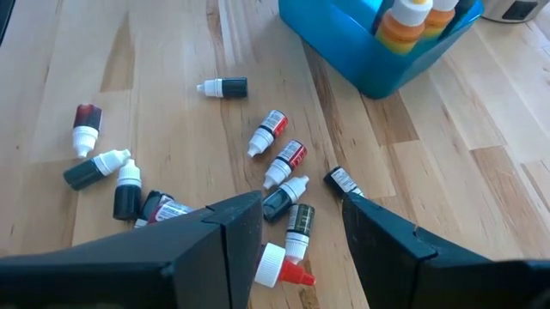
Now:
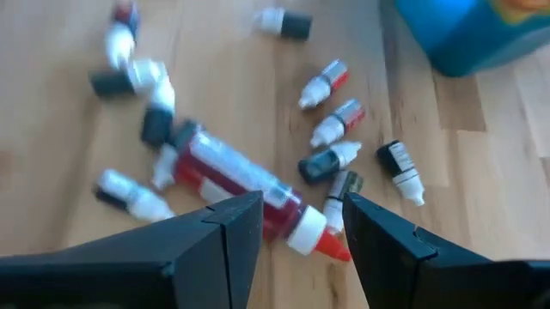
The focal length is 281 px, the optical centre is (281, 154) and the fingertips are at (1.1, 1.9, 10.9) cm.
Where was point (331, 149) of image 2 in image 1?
[281, 188]
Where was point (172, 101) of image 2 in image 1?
[137, 178]
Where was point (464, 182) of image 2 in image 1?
[408, 187]
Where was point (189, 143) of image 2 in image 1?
[154, 213]
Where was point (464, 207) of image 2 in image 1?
[413, 209]
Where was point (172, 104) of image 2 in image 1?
[137, 180]
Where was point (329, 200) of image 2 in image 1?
[288, 233]
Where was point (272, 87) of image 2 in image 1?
[225, 145]
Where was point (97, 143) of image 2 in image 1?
[78, 231]
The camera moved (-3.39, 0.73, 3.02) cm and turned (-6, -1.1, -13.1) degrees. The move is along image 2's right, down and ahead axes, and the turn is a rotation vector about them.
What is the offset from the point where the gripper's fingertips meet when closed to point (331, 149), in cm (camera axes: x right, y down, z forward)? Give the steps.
Match in image 1: (281, 188)
Lens distortion: small
Without the rotation = (281, 188) rotated by (6, 1.1, 13.1) degrees = (282, 158)
Parallax in x = 282 - 331 = -49 px
Pixels from centre = 282 - 281 = 1 px
Depth = (focal length * move right - pixels from centre * move ahead) / parallax = (281 * (-3.39) - 1 * 3.02) / (-49) = (-952.59 - 3.02) / (-49) = -955.61 / (-49) = 19.5 cm
Right of the camera = (x - centre x) * depth / focal length = (331 - 281) * 19.5 / 281 = 3.5 cm
Down from the camera = (y - centre y) * depth / focal length = (149 - 154) * 19.5 / 281 = -0.3 cm
From the fingertips = (right, down, depth) - fingertips = (3.5, -0.3, 19.5) - (1.1, 1.9, 10.9) = (2.4, -2.2, 8.6) cm
Between the fingers? no
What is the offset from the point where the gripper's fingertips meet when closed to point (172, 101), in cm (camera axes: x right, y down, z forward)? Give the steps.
Match in image 1: (137, 178)
Lens distortion: small
Without the rotation = (137, 178) rotated by (6, 1.1, 13.1) degrees = (145, 116)
Parallax in x = 145 - 172 = -27 px
Pixels from centre = 145 - 281 = -136 px
Depth = (focal length * move right - pixels from centre * move ahead) / parallax = (281 * (-3.39) - (-136) * 3.02) / (-27) = (-952.59 - (-410.72)) / (-27) = -541.87 / (-27) = 20.1 cm
Right of the camera = (x - centre x) * depth / focal length = (172 - 281) * 20.1 / 281 = -7.8 cm
Down from the camera = (y - centre y) * depth / focal length = (101 - 154) * 20.1 / 281 = -3.8 cm
From the fingertips = (right, down, depth) - fingertips = (-7.8, -3.8, 20.1) - (1.1, 1.9, 10.9) = (-8.9, -5.7, 9.2) cm
Between the fingers? no
